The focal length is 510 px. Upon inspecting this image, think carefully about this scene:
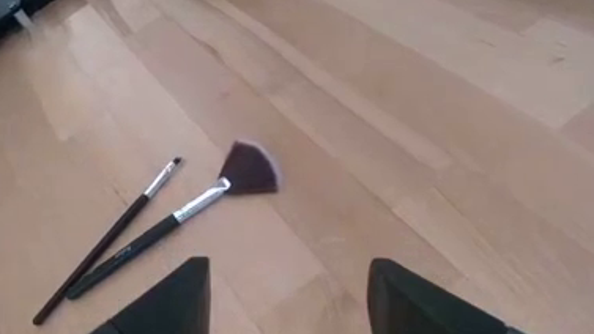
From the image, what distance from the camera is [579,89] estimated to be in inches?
11.99

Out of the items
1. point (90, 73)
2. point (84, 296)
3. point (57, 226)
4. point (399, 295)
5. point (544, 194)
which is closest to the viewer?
point (399, 295)

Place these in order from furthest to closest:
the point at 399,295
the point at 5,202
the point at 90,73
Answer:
the point at 90,73 > the point at 5,202 > the point at 399,295

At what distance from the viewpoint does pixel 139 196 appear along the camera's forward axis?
342 millimetres

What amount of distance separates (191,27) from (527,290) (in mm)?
341

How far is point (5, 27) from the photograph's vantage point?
21.74 inches

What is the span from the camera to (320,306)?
0.26m

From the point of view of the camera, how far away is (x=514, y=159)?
0.29 m

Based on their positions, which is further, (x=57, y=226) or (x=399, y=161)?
(x=57, y=226)

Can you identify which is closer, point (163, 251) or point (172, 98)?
point (163, 251)

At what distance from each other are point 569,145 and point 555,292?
0.279ft

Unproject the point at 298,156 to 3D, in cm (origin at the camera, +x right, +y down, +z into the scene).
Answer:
(0.0, -0.6, 32.7)

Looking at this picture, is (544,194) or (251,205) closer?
(544,194)

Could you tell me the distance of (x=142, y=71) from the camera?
43.3 cm

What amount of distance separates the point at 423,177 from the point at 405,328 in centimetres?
21.2

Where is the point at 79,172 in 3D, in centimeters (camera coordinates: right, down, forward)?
(-16.5, 0.4, 37.3)

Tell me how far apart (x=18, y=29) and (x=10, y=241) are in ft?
1.02

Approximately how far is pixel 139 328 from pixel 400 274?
5.1cm

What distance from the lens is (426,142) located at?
1.010 ft

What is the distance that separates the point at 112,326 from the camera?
0.07m

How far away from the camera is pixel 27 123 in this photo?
43.4 centimetres

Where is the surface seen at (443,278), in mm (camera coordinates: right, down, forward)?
(70, 54, 253)

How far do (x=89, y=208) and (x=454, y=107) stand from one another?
0.25 metres
